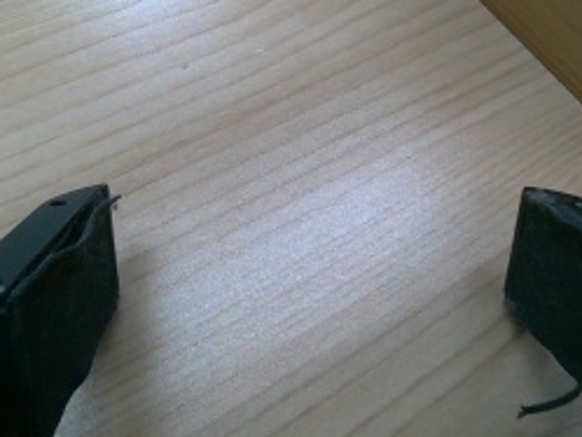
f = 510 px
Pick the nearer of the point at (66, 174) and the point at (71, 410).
point at (71, 410)
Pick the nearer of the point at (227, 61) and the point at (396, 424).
point at (396, 424)
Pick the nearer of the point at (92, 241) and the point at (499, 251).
point at (92, 241)
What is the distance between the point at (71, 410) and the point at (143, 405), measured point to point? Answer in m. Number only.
0.014
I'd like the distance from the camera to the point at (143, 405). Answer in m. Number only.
0.096
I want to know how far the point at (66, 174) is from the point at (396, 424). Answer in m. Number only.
0.090
